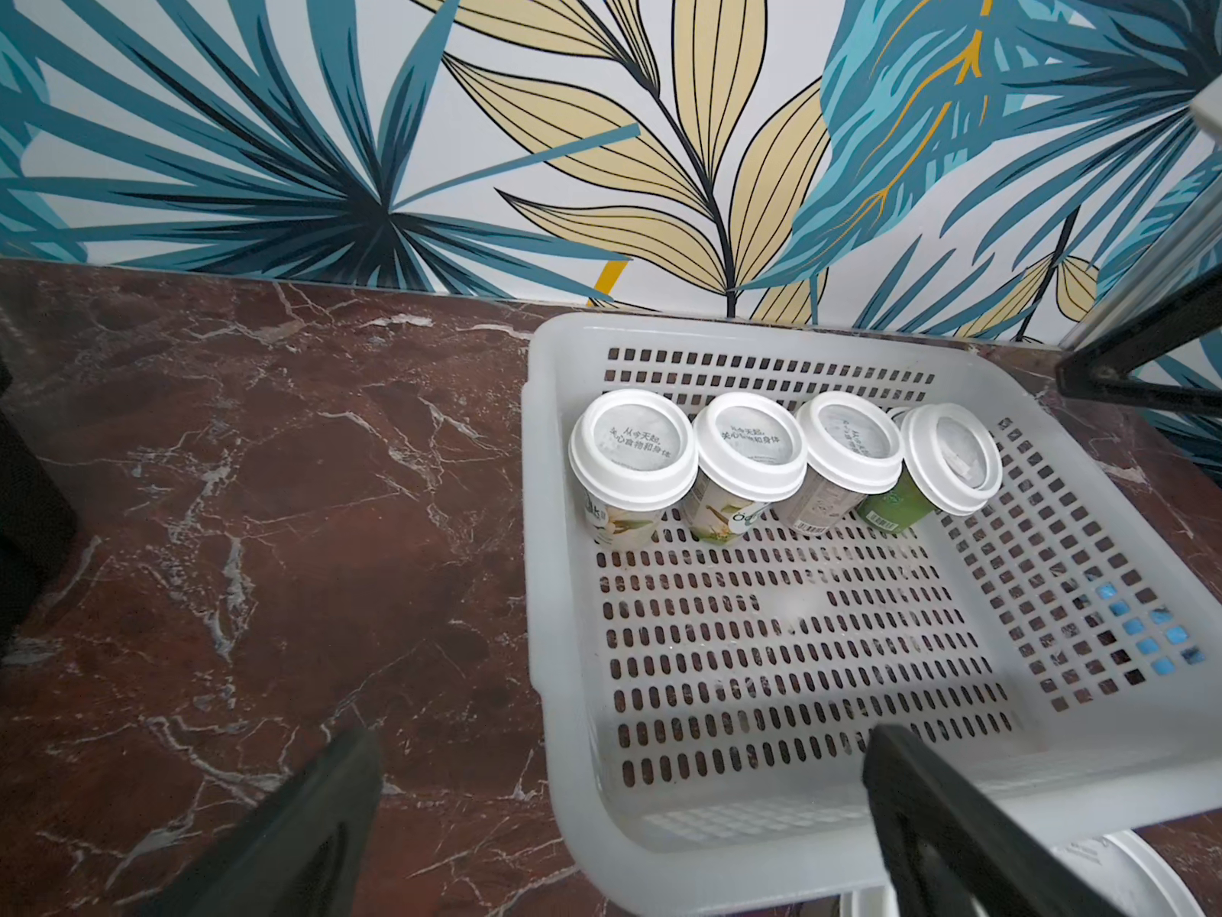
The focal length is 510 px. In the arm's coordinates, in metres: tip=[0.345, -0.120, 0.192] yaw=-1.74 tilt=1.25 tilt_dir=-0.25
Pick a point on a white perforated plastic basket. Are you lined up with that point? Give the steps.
White perforated plastic basket: at (1021, 628)
Where the gripper would land, going straight down: (558, 832)
Error right in the picture ≈ 0.297 m
Error up in the picture ≈ 0.124 m
Picture right, in the arm's axes = (cos(yaw), sin(yaw)) = (cos(-1.74), sin(-1.74)) = (-0.168, -0.986)
Picture up, in the arm's axes = (-sin(yaw), cos(yaw)) = (0.986, -0.168)
Move = error right · picture right + error up · picture up = 0.297 · (-0.168, -0.986) + 0.124 · (0.986, -0.168) = (0.072, -0.314) m
New position = tip + move = (0.345, -0.120) + (0.072, -0.314) = (0.417, -0.434) m
Length of the move = √(0.072² + (-0.314)²) = 0.322 m
Lined up (within 0.02 m)? 0.322 ≥ 0.02, so no
